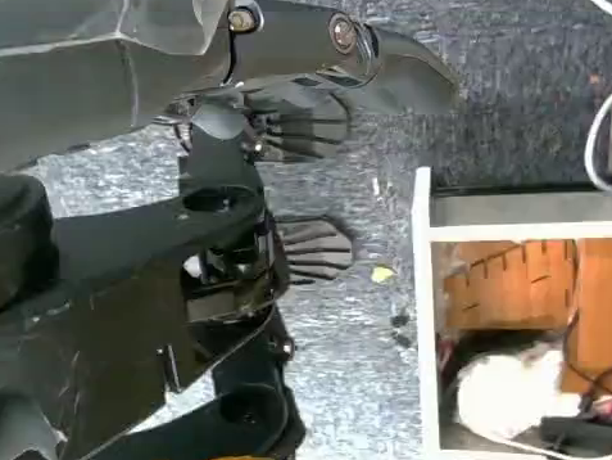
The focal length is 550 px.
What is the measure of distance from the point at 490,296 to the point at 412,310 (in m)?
0.14

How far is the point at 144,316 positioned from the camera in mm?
303

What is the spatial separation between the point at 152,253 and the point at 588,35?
25.24 inches

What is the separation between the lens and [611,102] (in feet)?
2.34

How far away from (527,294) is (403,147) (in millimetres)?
285

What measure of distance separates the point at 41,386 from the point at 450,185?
661 millimetres

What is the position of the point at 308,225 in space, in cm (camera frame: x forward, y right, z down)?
(88.1, 0.5, -0.7)

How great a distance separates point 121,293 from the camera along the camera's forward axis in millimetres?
289

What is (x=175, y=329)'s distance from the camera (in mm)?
323

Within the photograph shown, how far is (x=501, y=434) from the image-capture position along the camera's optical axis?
810 mm

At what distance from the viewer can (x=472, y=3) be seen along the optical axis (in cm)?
71.0

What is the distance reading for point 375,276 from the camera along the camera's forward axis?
35.82 inches

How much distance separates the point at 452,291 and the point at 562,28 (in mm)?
392

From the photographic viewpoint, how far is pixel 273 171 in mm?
865

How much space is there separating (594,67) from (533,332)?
380 millimetres

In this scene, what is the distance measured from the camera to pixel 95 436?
29.3 centimetres

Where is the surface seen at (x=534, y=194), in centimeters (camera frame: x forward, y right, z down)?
(76.2, 31.8, -4.9)

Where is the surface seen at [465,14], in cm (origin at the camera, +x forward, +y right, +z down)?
(71.7, 20.6, -27.8)
